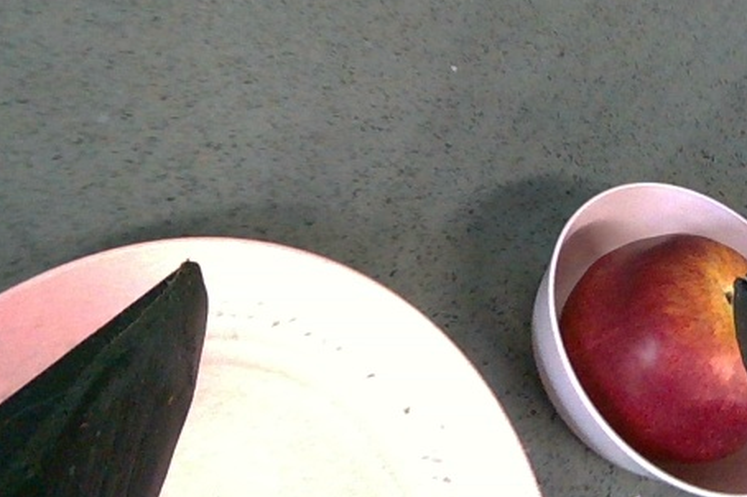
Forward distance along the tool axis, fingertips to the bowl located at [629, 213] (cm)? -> 14.9 centimeters
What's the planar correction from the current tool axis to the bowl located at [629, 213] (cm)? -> 8.6 centimeters to the right; 9.1 centimeters down
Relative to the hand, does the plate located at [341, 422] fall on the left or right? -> Left
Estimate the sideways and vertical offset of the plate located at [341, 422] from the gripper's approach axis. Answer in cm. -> 3.1 centimeters to the left; 13.5 centimeters down
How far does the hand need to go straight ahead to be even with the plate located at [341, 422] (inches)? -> 3.2 inches
